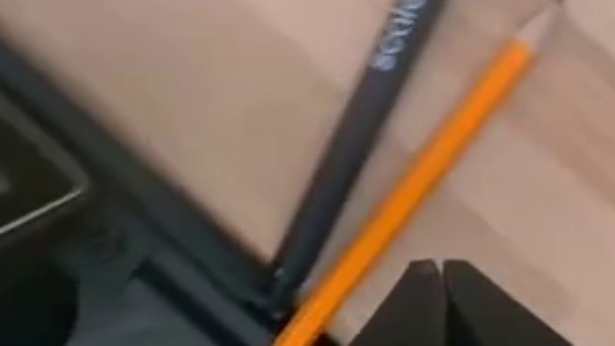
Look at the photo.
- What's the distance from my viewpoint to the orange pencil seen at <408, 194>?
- about 15.1cm
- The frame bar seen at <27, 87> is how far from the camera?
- about 16.6cm
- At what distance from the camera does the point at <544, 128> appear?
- about 14.6cm
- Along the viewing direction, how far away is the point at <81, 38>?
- about 16.4cm
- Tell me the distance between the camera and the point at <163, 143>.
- about 16.6cm
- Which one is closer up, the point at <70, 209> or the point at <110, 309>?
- the point at <70, 209>
